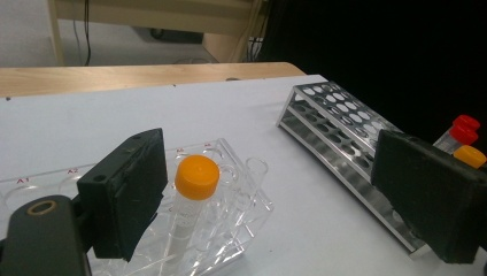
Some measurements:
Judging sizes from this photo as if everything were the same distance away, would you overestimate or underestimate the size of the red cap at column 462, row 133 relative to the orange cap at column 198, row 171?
underestimate
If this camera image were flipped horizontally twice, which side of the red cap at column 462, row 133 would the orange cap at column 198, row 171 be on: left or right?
left
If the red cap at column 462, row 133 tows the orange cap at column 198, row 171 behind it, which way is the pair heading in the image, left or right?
right
